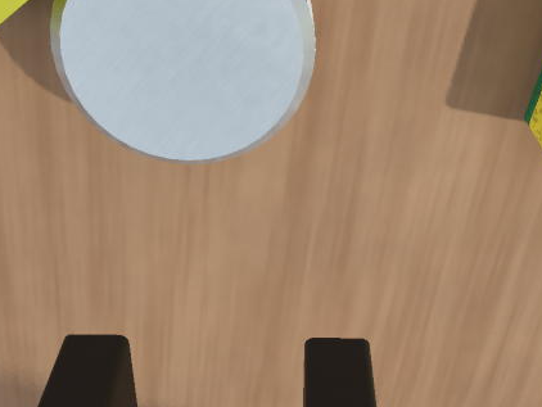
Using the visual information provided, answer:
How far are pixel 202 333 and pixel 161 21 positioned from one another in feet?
0.54

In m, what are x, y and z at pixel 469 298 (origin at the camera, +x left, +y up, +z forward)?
(-0.089, -0.043, 0.342)

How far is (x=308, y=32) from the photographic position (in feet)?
0.80

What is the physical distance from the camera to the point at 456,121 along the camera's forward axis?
29.5 cm

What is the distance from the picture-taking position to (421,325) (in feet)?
1.15

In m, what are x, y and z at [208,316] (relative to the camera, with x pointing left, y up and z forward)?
(0.028, -0.051, 0.348)

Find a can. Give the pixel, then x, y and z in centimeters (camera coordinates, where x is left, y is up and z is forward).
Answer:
(184, 31), at (2.7, 5.4, 24.0)

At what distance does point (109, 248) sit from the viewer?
328mm

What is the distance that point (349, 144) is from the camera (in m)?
0.30

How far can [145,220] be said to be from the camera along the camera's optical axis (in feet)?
1.05

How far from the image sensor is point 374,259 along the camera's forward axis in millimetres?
331

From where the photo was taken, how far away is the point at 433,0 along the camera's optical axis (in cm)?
27.0
